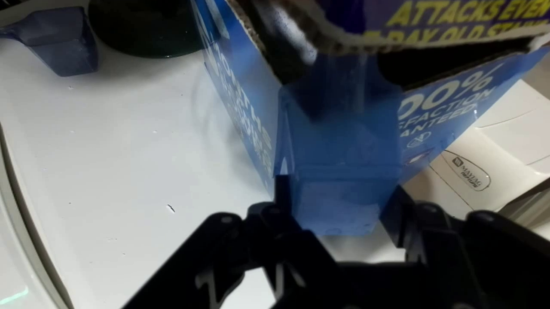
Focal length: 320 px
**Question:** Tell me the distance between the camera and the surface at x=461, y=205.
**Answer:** 38.5 cm

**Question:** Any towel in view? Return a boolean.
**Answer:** false

